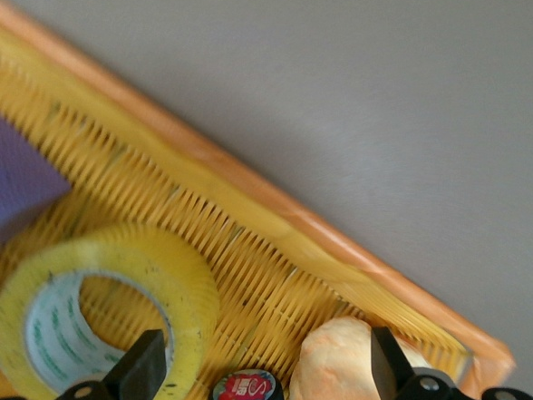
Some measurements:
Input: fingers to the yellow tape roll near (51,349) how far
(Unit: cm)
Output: About 13.9 cm.
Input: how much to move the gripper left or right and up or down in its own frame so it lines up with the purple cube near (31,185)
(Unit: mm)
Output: To line the gripper up with the purple cube near (31,185) in its own frame, it should move 132 mm to the left and 67 mm up.
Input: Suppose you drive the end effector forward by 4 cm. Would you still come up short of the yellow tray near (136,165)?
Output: Yep.
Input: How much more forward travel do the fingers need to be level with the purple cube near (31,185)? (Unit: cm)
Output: 3.6 cm ahead.
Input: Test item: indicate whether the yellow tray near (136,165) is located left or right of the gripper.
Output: Easy: left.
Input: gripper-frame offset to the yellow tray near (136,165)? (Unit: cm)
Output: It's 8.4 cm to the left, 7.8 cm up and 6.1 cm forward in the gripper's frame.
